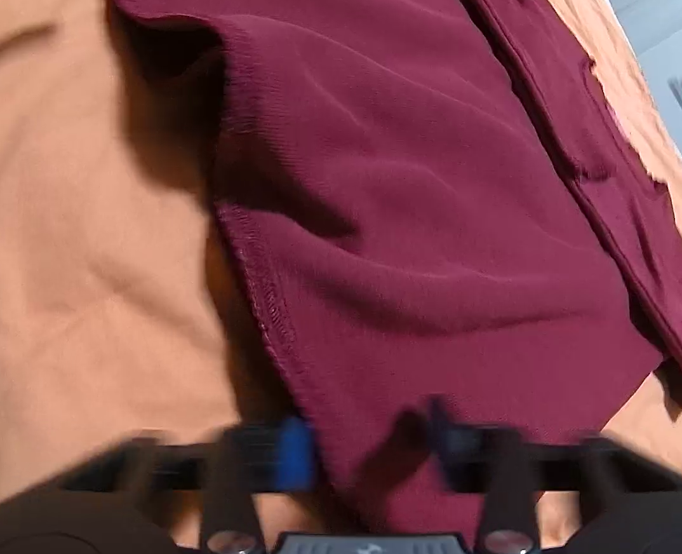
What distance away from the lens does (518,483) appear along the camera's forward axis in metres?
0.069

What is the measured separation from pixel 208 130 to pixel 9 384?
0.093 m

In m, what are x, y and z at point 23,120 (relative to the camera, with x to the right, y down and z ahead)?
(-0.085, -0.042, 0.101)

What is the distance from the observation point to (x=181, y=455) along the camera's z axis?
3.18 inches

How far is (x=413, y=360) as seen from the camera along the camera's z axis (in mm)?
147

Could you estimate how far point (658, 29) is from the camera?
1836 millimetres

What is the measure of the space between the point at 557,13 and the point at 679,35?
7.300 ft

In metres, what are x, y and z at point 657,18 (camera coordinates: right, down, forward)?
(1.634, -1.400, 1.809)

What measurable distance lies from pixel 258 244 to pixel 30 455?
0.080 metres

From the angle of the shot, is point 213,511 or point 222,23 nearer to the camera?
point 213,511

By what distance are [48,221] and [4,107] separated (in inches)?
1.45

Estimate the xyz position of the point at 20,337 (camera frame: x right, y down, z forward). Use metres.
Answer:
(-0.075, 0.013, 0.091)

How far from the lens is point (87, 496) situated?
0.062m

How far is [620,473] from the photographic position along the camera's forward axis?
0.232ft

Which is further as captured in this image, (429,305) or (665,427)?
(665,427)

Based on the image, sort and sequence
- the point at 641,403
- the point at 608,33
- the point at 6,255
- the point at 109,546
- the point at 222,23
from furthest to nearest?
the point at 608,33
the point at 641,403
the point at 222,23
the point at 6,255
the point at 109,546

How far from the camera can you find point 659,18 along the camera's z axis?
180.1cm

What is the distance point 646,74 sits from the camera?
1.972m

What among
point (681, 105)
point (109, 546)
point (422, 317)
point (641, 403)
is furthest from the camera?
point (681, 105)

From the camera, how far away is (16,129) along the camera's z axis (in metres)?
0.099

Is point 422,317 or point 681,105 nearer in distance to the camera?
point 422,317

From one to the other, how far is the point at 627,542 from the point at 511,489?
0.022m

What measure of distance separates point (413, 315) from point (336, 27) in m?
0.142
